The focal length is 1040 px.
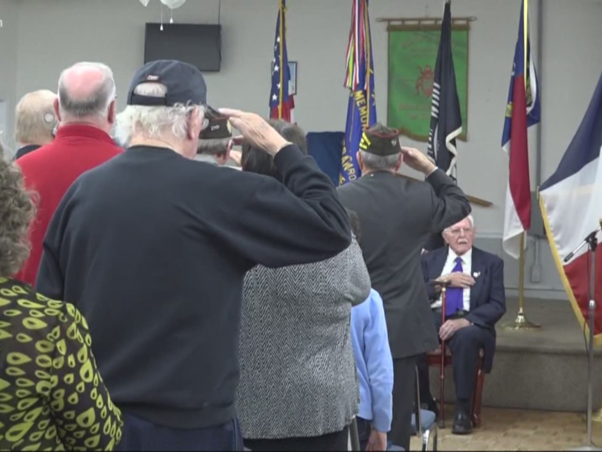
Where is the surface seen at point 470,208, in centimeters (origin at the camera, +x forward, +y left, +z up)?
(372, -61, 6)

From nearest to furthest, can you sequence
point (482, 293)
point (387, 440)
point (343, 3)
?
point (387, 440)
point (482, 293)
point (343, 3)

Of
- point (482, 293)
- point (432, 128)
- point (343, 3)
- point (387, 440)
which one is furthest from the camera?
point (343, 3)

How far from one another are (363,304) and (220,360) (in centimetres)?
121

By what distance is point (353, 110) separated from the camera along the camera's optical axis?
676 centimetres

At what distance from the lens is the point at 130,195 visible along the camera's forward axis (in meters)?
1.82

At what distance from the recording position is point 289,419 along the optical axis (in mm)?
2355

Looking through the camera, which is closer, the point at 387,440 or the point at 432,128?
the point at 387,440

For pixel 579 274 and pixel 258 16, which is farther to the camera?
pixel 258 16

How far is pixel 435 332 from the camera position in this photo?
4.15 m

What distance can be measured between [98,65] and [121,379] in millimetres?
904

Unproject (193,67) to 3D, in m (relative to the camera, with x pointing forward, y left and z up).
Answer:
(1.95, 0.20, 0.30)

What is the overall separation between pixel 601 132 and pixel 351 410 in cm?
407

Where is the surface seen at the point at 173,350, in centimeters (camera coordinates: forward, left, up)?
(179, 22, -21)

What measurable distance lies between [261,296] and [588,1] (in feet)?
22.1

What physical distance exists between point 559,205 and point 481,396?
120 centimetres

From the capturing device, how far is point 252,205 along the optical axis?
180 cm

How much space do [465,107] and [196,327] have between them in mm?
7271

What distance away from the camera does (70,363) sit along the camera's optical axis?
156 cm

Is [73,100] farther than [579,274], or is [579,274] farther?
[579,274]

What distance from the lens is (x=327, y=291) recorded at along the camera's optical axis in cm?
236

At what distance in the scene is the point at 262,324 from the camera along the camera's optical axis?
2350mm

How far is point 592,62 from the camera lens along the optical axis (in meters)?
8.34
